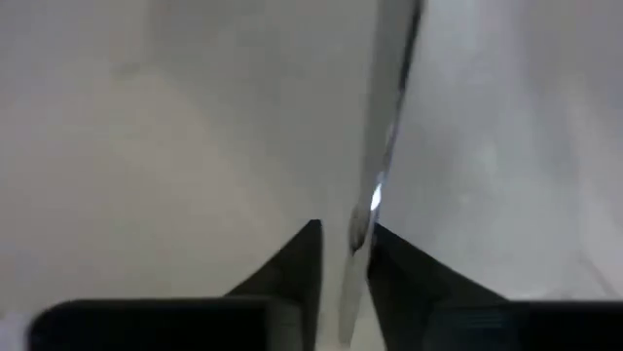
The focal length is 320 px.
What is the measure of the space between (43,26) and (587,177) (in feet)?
0.698

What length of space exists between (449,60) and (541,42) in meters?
0.026

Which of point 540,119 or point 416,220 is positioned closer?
point 540,119

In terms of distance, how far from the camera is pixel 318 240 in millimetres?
90

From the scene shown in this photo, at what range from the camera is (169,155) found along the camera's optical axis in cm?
14.1

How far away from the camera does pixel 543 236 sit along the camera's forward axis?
131 millimetres

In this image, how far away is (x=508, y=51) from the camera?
0.098m

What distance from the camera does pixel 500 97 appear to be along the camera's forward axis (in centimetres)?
10.5

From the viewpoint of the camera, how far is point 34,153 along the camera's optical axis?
0.155m

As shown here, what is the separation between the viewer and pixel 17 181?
0.168 m

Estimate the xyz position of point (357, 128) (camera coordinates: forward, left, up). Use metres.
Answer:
(0.118, -0.016, 0.019)

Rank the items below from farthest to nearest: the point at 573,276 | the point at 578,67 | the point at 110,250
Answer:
the point at 110,250 > the point at 573,276 > the point at 578,67

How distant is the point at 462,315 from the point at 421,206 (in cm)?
8.9

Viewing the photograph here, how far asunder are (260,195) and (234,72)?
0.178 feet

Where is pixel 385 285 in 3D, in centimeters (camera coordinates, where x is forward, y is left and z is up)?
(8.1, -1.8, -2.7)

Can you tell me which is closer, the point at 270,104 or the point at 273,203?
the point at 270,104

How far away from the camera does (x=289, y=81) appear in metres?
0.113

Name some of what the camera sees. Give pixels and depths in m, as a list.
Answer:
- slender metal utensil [383, 116]: 0.114 m
